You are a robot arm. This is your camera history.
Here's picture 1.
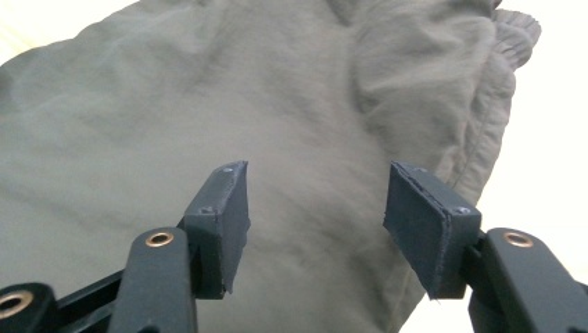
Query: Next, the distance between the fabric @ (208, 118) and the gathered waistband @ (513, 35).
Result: approx 0.182 m
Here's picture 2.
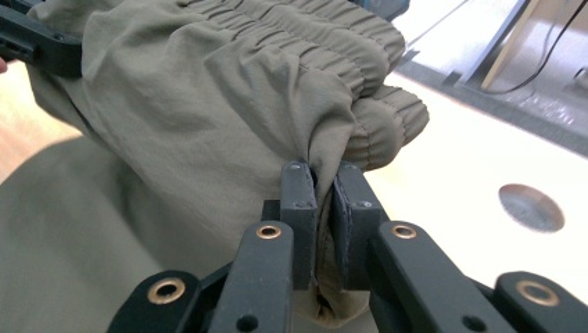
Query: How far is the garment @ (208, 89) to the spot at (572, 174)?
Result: Estimated: 0.299 m.
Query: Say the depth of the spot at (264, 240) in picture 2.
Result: Around 0.066 m.
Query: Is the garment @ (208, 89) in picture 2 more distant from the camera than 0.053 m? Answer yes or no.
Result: yes
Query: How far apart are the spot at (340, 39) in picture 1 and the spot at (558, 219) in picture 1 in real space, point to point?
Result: I'd say 0.145 m.
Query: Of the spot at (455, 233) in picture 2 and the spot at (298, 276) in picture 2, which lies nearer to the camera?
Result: The spot at (298, 276) in picture 2 is nearer the lens.
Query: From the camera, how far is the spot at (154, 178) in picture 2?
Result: 0.127 m.
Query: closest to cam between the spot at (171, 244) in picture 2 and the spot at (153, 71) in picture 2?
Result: The spot at (153, 71) in picture 2, by the look of it.
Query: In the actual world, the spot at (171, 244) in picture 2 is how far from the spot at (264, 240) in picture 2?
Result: 0.173 m
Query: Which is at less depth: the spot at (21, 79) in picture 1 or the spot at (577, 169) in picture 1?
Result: The spot at (577, 169) in picture 1 is the nearer one.
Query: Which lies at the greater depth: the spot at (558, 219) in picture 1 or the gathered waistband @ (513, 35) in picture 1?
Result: That would be the gathered waistband @ (513, 35) in picture 1.
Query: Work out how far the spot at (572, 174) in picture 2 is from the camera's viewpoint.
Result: I'd say 0.250 m.
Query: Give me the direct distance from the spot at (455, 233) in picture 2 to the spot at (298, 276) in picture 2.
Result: The distance is about 0.187 m.
